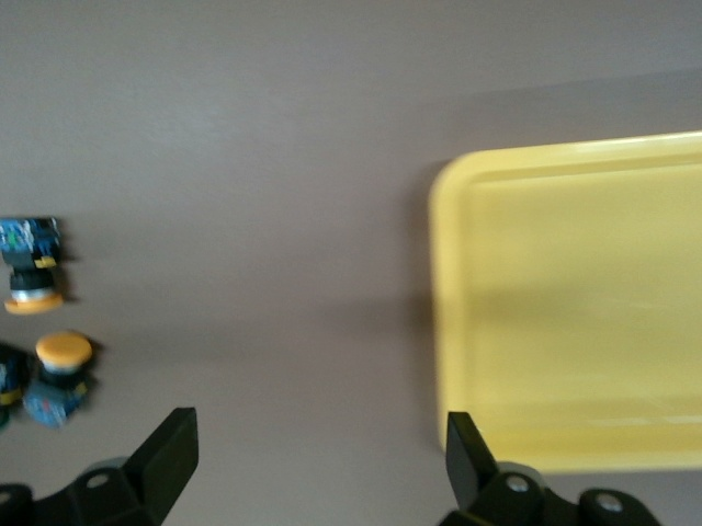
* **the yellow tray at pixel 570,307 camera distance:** 343 mm.
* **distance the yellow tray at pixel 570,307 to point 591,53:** 190 mm.
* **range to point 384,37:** 302 mm.
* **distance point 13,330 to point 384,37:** 406 mm.
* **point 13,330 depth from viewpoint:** 382 mm.
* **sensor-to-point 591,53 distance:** 295 mm.
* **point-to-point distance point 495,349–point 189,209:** 278 mm.
